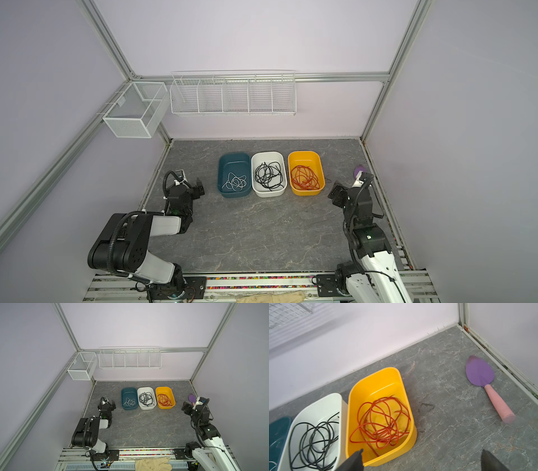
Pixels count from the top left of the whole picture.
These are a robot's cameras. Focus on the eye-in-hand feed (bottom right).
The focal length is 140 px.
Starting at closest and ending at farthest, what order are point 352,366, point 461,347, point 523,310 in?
1. point 523,310
2. point 461,347
3. point 352,366

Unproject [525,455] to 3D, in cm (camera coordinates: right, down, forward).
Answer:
(23.4, 12.4, 23.5)

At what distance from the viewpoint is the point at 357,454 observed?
94 millimetres

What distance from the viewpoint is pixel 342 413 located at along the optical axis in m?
0.403

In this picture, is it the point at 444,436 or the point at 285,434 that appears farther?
the point at 285,434

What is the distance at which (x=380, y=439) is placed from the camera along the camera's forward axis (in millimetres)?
368

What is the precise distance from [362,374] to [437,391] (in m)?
0.324

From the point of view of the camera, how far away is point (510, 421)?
25.2 cm

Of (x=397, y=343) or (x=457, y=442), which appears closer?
(x=457, y=442)

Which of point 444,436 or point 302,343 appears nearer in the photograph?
point 444,436

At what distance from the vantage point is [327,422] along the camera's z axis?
0.450 m

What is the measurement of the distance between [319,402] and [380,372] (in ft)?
0.712

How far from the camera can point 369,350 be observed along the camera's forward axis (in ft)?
1.975

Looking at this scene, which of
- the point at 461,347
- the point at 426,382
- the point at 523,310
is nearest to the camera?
the point at 523,310

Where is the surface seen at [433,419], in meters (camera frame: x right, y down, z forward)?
(0.081, 0.078, 0.349)

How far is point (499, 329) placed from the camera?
383 millimetres

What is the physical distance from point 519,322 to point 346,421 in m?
0.515

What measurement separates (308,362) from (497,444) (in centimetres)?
69.3

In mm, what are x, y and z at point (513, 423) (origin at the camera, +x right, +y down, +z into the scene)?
(241, 75, 269)

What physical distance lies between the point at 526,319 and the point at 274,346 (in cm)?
78.7

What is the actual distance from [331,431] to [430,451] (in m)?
0.321

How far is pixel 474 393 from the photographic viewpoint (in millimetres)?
342

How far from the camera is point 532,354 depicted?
298 mm
